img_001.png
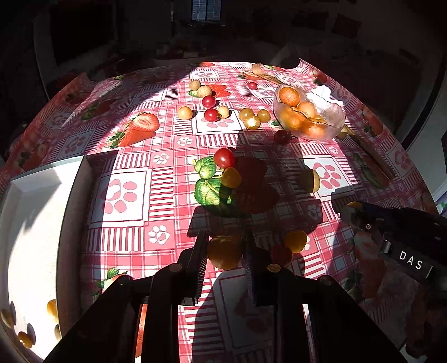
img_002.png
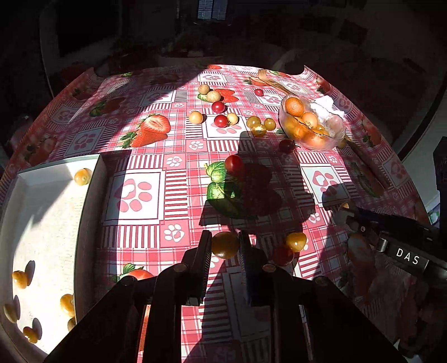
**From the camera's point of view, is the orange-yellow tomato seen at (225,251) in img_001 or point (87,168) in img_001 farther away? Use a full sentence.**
Checking point (87,168) in img_001 against the orange-yellow tomato seen at (225,251) in img_001, the farther from the camera turns out to be point (87,168) in img_001.

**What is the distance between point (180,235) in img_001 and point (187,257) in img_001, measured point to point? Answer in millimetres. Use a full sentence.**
The distance separating point (180,235) in img_001 and point (187,257) in img_001 is roughly 59 millimeters.

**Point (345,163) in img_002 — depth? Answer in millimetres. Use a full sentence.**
By my estimate, point (345,163) in img_002 is 256 millimeters from the camera.

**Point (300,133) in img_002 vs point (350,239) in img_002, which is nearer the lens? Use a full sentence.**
Looking at point (300,133) in img_002 and point (350,239) in img_002, the camera sits closer to point (350,239) in img_002.

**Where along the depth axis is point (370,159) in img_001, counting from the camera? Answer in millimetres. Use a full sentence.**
Point (370,159) in img_001 sits 242 millimeters from the camera.

